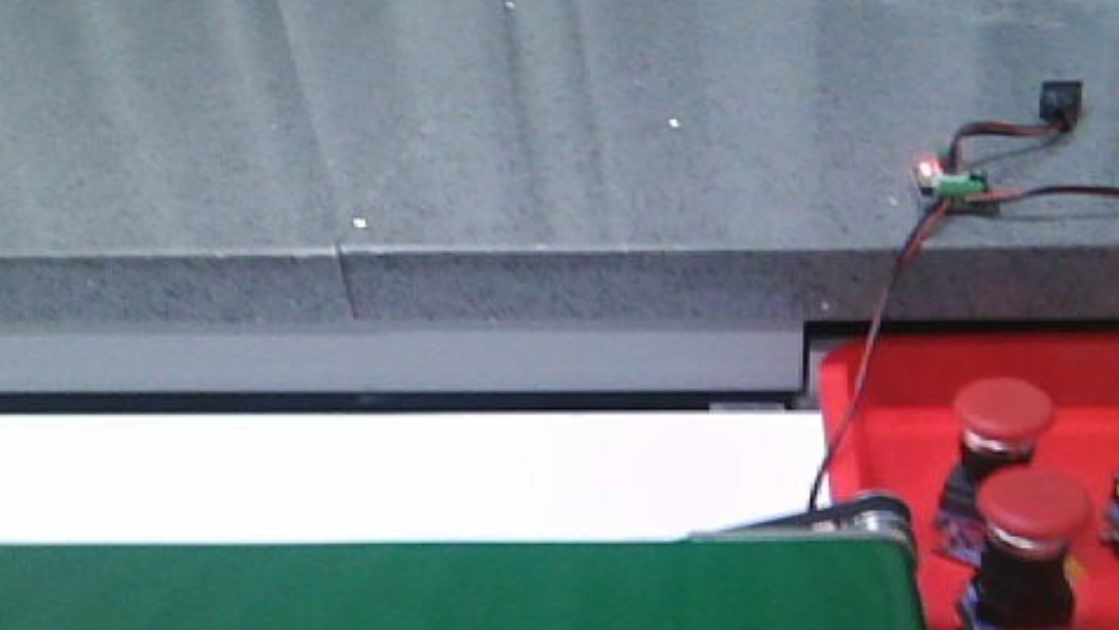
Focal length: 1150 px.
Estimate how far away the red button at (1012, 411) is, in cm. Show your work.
Actual size ≈ 3.6 cm
Edge pixels: (956, 411), (1052, 411)
Size in pixels = 1052 - 956 = 96 px
Depth = focal length × actual size / size in pixels = 1150 × 3.6 / 96 = 43.1 cm
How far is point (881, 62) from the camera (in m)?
0.73
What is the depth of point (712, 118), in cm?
66.1
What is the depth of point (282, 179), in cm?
61.1
